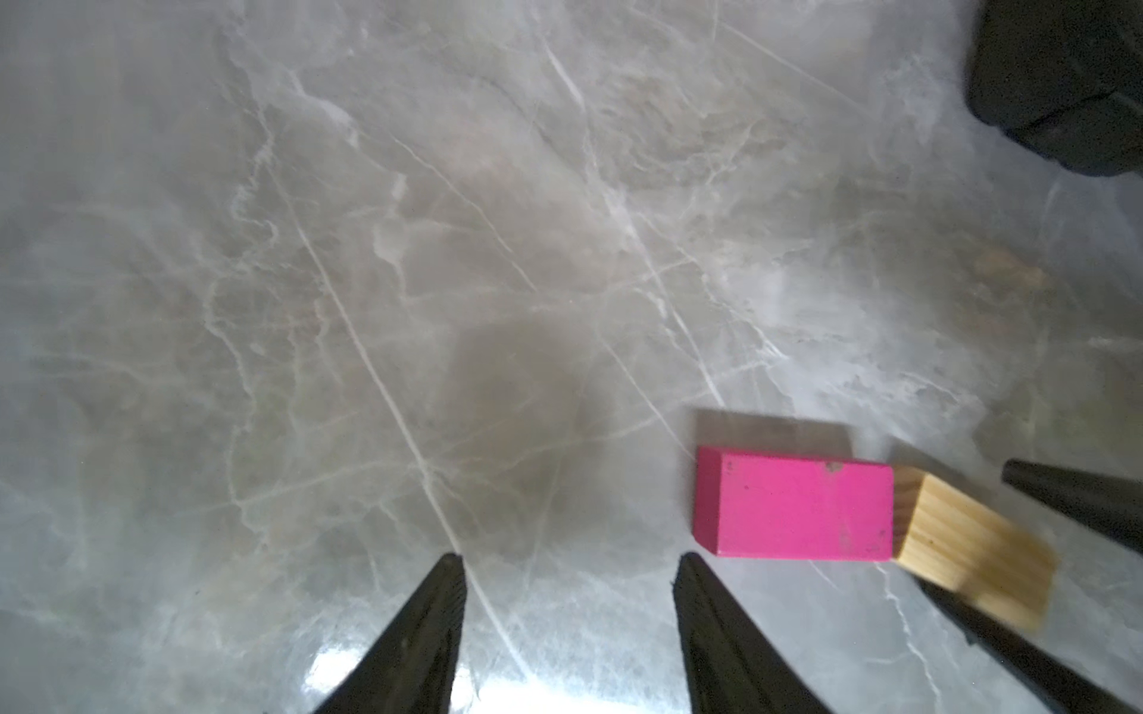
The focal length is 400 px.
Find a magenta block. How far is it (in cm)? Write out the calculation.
Position in the image: (775, 507)
Edges: (694, 500), (892, 512)
Apparent span = sqrt((892 - 694)**2 + (512 - 500)**2) = 198 px
Actual span ~ 6.3 cm
Distance from the camera = focal length * actual span / apparent span = 400 * 6.3 / 198 = 12.7 cm
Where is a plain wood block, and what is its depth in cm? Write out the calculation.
Position in the image: (958, 544)
Edges: (944, 588), (988, 508)
Apparent span = sqrt((988 - 944)**2 + (588 - 508)**2) = 91 px
Actual span ~ 2.9 cm
Distance from the camera = focal length * actual span / apparent span = 400 * 2.9 / 91 = 12.7 cm
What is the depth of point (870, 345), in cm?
14.7
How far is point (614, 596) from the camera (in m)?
0.125
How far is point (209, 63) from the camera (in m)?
0.117
